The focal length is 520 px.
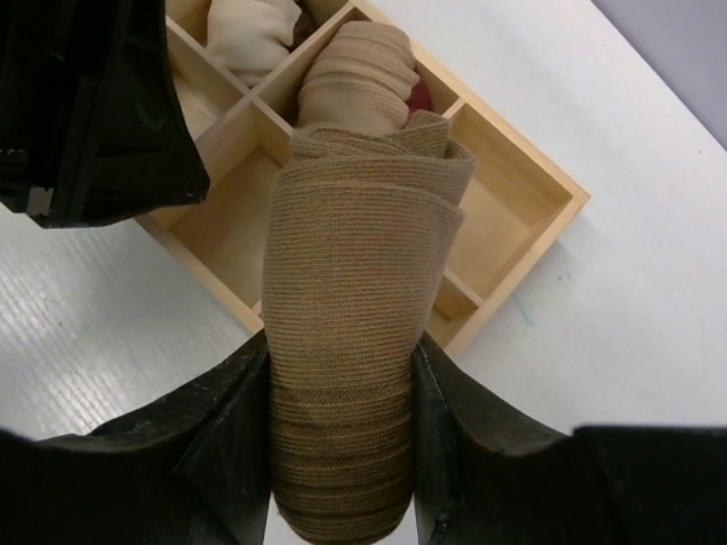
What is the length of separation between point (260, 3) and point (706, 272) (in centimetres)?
29.4

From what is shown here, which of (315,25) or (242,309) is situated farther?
(315,25)

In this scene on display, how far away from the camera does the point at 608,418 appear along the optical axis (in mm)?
283

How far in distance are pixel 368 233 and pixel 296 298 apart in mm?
21

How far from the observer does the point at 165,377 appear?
0.873 feet

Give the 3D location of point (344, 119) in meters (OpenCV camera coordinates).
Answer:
(-0.009, -0.072, 0.242)

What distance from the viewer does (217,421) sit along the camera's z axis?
0.263ft

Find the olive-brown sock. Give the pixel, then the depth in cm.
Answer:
[353,262], 11.1 cm

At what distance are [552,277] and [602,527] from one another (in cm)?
28.1

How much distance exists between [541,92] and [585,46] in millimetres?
47

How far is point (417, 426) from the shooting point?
102 mm

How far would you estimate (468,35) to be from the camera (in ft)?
1.058

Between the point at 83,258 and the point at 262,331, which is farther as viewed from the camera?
the point at 83,258

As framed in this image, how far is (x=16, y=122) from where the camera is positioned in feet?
0.453

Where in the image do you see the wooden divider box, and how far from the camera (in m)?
(510, 190), 0.285 m

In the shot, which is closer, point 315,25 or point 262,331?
point 262,331

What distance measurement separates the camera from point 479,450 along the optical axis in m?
0.062

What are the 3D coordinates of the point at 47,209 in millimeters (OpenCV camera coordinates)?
(-95, -19, 153)

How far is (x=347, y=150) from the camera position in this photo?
11.5cm
